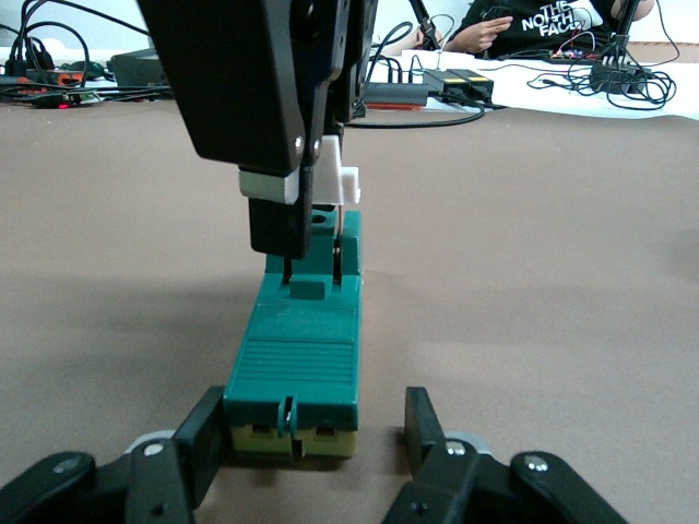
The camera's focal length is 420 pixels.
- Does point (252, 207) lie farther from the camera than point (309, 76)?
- yes
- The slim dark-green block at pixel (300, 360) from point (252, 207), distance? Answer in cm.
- 5.6 centimeters
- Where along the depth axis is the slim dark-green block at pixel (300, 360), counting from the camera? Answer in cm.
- 14.6 centimeters
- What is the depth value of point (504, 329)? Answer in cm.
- 20.4 centimeters
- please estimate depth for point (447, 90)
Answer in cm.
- 64.6 centimeters
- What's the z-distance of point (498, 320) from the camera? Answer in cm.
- 21.0 centimeters
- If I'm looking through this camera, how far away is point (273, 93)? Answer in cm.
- 10.7 centimeters
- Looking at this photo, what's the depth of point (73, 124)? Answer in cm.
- 50.7 centimeters
